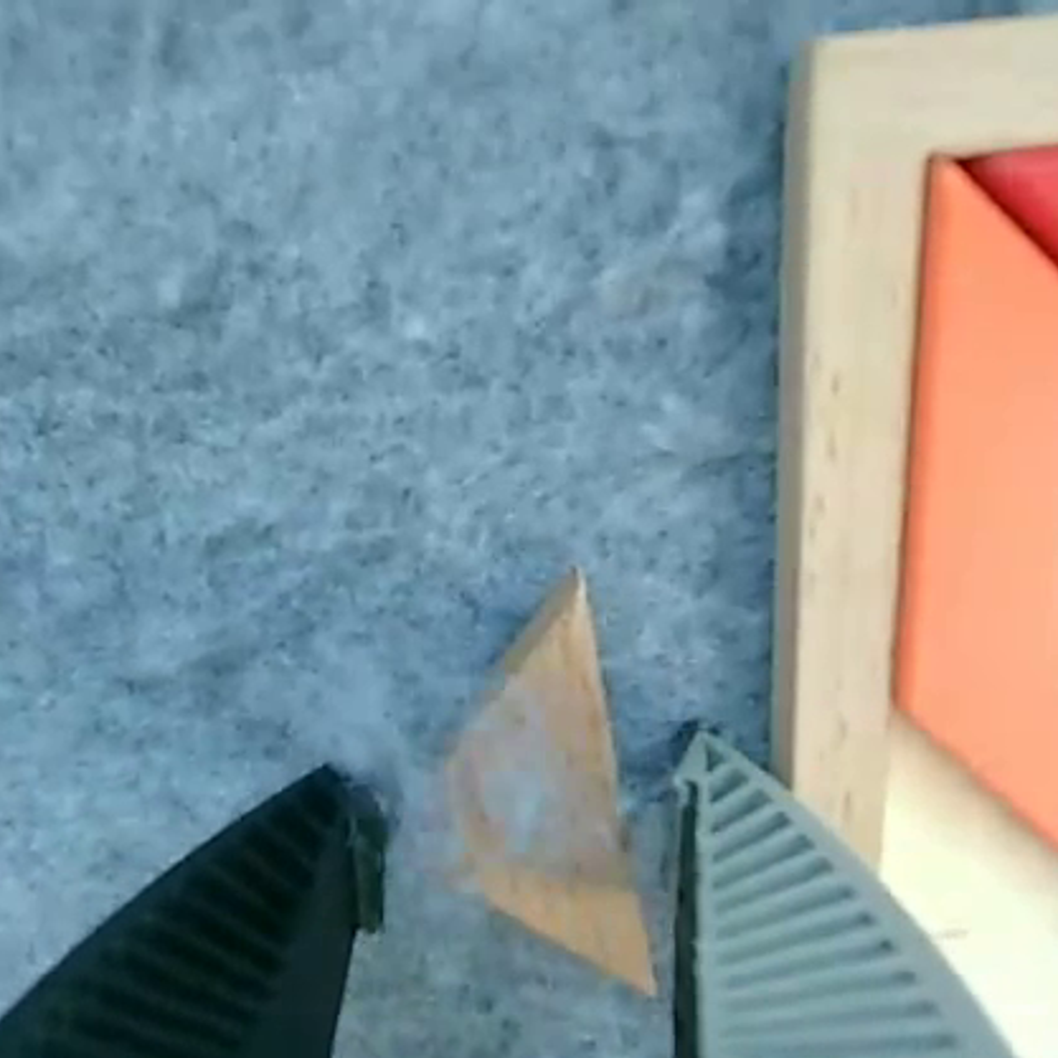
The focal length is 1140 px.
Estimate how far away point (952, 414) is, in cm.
9.8
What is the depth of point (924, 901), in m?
0.123
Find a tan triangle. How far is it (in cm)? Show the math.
Position in the image: (531, 772)
Edges: (453, 811), (615, 782)
Span in the image = √((615 - 453)² + (811 - 782)²) = 165 px
Actual span ≈ 1.7 cm
Depth = focal length · actual span / span in the image = 1140 · 1.7 / 165 = 11.7 cm
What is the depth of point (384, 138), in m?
0.100
